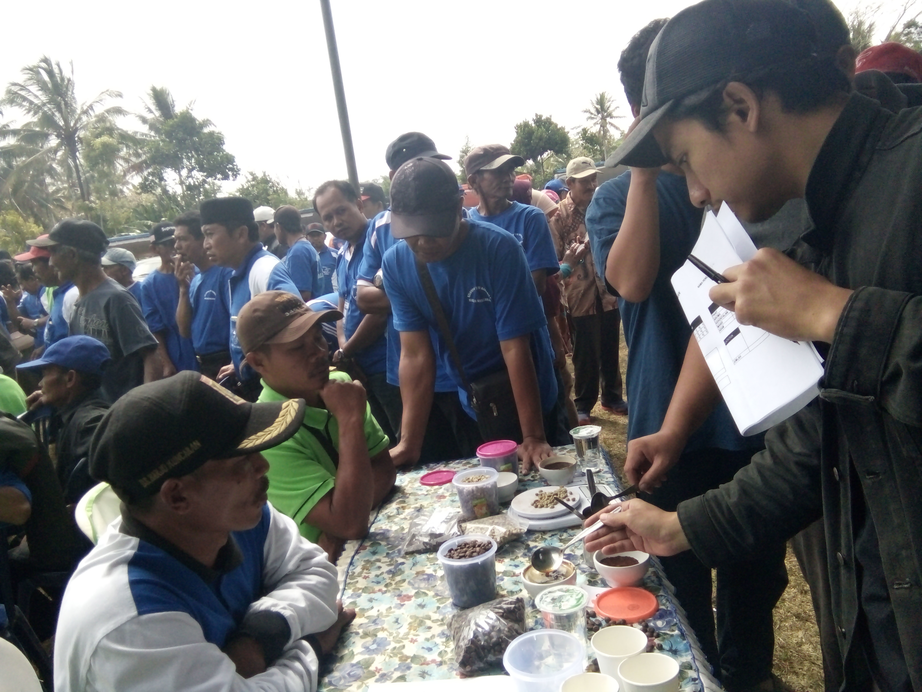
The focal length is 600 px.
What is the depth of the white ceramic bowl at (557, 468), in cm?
202.3
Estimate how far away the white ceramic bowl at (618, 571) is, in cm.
143.6
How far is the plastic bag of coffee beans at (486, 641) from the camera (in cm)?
130.3
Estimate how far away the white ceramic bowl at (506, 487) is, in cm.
203.7
